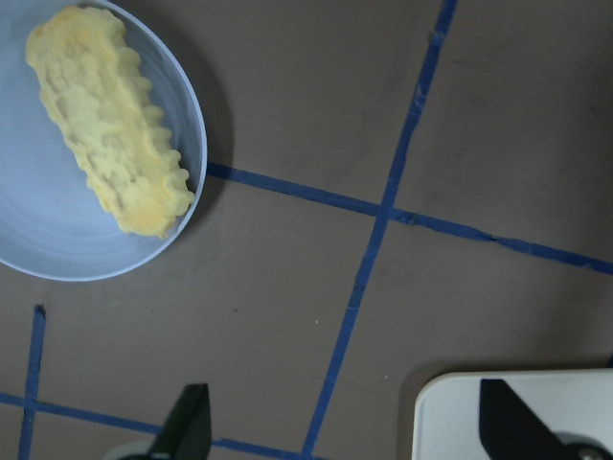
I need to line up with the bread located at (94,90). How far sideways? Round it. From here, 14cm left.
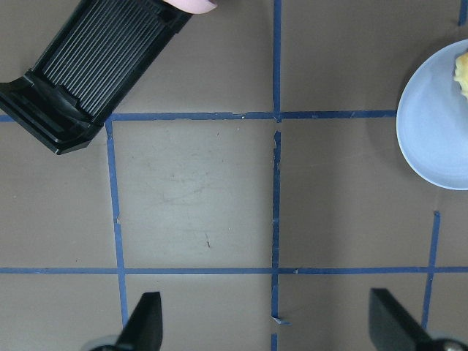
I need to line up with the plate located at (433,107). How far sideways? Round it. From here, 26cm right.
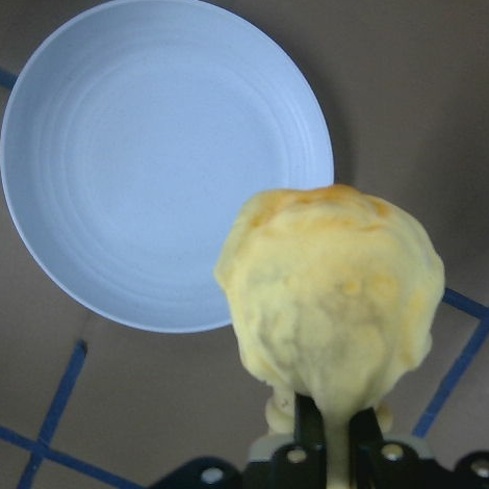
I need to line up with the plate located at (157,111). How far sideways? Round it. From here, 10cm left.
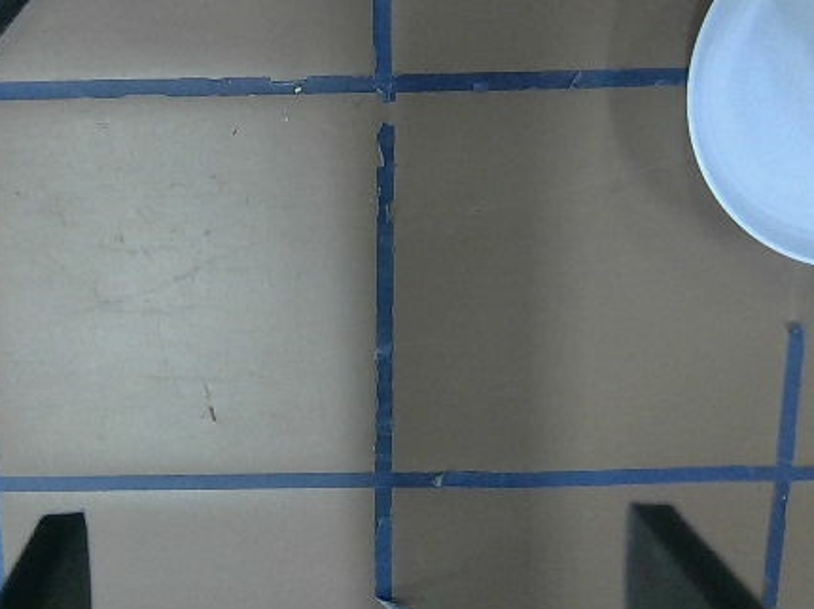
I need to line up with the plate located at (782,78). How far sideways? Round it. From here, 26cm right.
